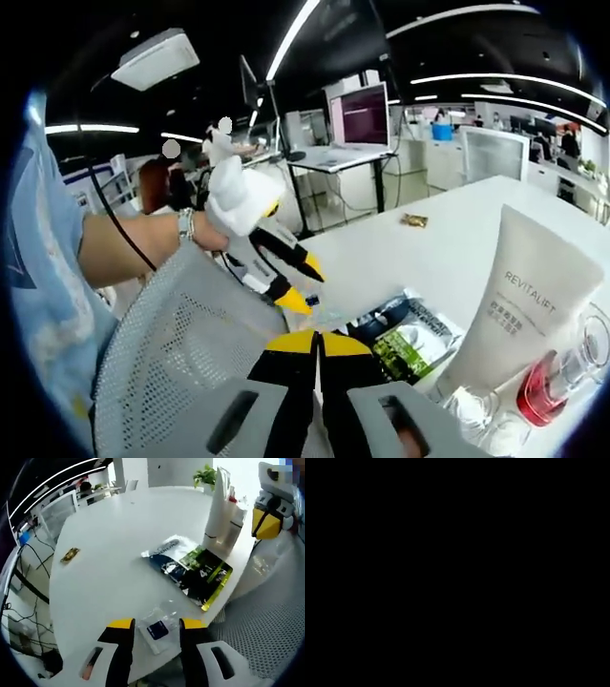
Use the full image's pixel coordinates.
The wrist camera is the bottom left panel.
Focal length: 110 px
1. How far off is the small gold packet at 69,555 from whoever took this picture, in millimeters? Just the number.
246
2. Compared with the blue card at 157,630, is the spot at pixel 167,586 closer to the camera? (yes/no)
No
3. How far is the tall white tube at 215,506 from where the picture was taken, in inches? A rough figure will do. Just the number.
5
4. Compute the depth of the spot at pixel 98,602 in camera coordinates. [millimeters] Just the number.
157
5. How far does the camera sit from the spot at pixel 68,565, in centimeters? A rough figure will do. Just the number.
22
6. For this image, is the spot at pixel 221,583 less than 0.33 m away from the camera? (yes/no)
Yes
